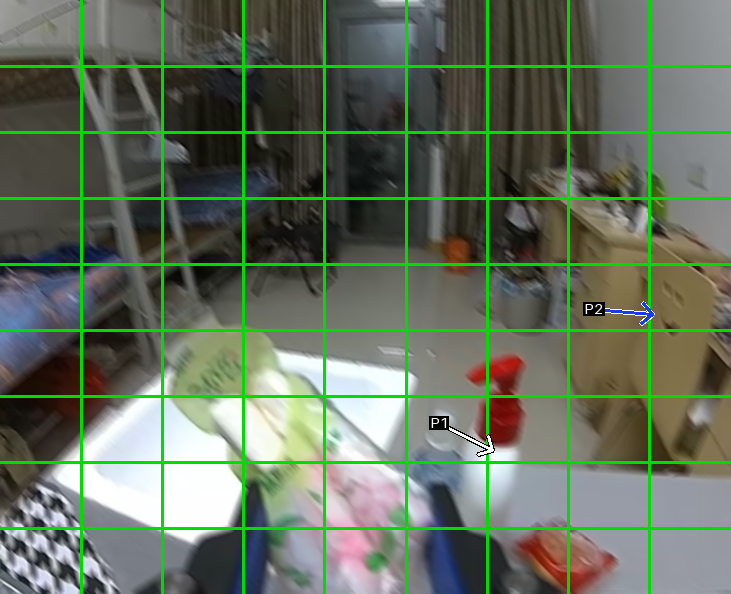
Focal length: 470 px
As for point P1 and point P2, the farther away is point P2.
